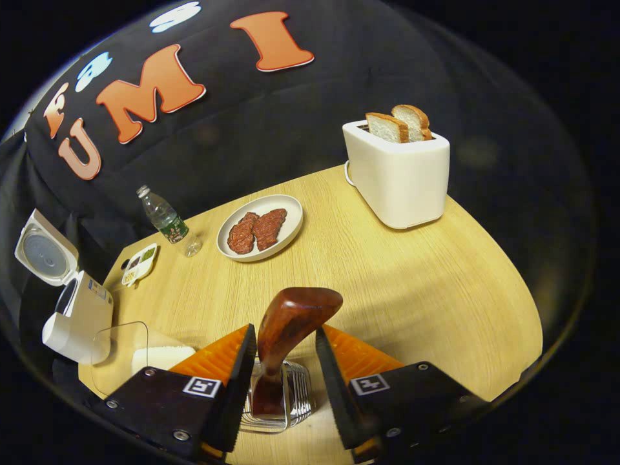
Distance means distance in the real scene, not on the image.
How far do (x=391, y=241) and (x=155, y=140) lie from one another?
0.699m

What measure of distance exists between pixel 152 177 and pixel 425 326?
2.711 feet

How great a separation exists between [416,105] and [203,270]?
2.553ft

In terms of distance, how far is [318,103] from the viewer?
0.456 meters

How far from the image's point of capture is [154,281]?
0.418m

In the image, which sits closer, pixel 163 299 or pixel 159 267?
pixel 163 299

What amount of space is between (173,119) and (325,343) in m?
0.667

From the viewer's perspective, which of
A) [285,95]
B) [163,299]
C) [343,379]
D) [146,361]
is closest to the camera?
[343,379]

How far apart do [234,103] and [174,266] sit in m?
0.520

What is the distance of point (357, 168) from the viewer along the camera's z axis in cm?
37.6

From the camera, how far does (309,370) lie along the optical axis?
0.644 ft

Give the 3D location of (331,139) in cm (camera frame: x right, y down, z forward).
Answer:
(7.0, -30.1, 54.0)

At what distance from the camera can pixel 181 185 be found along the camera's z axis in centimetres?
57.5

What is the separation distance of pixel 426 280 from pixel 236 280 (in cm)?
31.2

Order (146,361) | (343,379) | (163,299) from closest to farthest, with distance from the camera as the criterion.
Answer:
(343,379) → (146,361) → (163,299)

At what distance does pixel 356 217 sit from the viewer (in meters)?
0.384

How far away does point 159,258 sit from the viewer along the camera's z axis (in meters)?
0.501

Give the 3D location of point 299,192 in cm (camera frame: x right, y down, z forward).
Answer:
(-2.4, -11.6, 51.6)

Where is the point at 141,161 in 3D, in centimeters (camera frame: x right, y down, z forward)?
(-55.3, -28.0, 48.1)

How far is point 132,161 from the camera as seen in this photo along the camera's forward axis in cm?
47.1

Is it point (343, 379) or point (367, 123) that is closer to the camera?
point (343, 379)

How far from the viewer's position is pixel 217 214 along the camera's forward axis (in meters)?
0.573

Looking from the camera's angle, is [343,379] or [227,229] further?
[227,229]
